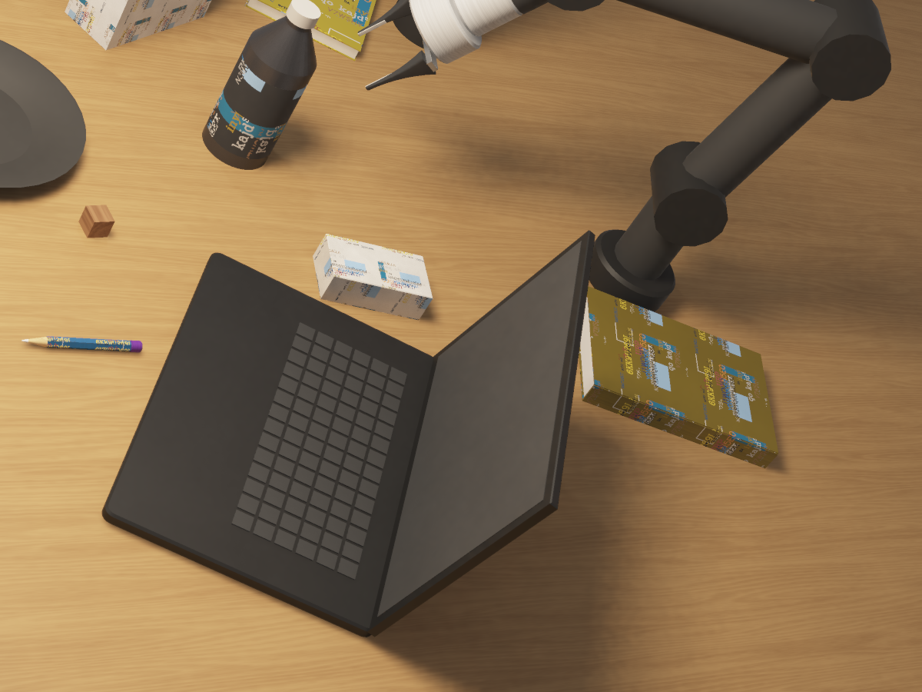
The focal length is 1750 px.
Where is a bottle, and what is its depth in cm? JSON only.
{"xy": [263, 89], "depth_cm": 167.9}
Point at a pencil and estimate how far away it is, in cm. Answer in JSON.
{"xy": [87, 344], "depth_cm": 147.5}
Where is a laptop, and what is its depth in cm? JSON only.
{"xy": [352, 441], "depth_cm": 153.8}
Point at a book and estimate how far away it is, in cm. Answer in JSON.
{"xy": [675, 379], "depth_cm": 180.7}
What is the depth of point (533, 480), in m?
1.331
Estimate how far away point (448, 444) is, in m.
1.508
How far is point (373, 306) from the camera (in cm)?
168.9
